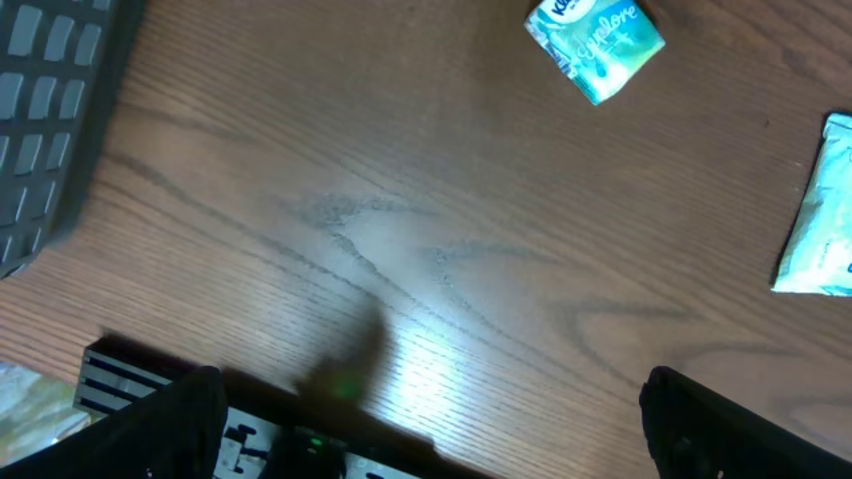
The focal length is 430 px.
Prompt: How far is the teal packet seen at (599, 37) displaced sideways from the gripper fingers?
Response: 10.7 centimetres to the right.

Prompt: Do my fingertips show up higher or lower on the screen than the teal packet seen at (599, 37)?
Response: Lower.

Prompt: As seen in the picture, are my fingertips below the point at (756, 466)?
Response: No.

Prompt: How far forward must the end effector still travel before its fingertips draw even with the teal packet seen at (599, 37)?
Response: 22.6 centimetres.

